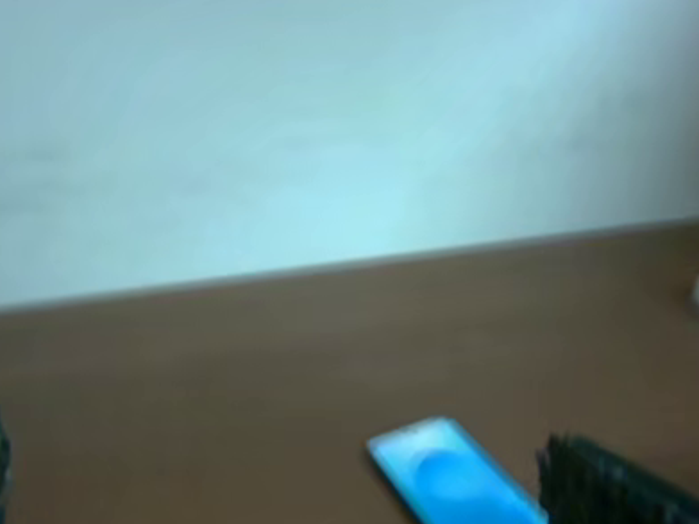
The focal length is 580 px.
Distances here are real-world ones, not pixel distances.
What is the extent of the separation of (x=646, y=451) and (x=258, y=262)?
0.429 metres

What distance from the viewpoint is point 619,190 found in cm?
84.4

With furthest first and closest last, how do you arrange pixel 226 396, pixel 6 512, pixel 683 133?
1. pixel 683 133
2. pixel 226 396
3. pixel 6 512

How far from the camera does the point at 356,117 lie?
2.163 feet

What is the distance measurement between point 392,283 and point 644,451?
31.2 centimetres

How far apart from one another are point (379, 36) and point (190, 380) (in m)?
0.408

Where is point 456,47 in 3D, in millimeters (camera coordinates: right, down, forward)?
(119, -242, 667)

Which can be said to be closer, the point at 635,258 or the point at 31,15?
the point at 31,15

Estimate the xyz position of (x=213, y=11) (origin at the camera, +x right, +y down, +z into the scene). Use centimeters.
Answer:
(-13.5, -24.8, 55.9)

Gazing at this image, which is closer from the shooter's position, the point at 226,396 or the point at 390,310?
the point at 226,396

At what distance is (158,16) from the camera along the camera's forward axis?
542mm

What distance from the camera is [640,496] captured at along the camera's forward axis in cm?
7.8

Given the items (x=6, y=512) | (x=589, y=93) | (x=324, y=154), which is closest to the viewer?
(x=6, y=512)

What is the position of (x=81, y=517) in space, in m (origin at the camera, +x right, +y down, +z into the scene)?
(-0.180, 0.172, 0.373)

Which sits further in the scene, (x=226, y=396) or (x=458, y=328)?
(x=458, y=328)

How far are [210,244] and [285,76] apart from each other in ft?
0.676

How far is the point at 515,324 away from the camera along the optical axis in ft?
2.058

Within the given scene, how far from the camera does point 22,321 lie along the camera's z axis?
0.585 metres

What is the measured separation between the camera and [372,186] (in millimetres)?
703

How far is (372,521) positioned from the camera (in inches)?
15.42

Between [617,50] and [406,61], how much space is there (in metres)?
0.282

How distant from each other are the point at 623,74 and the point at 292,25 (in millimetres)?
434

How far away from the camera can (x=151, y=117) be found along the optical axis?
0.579m
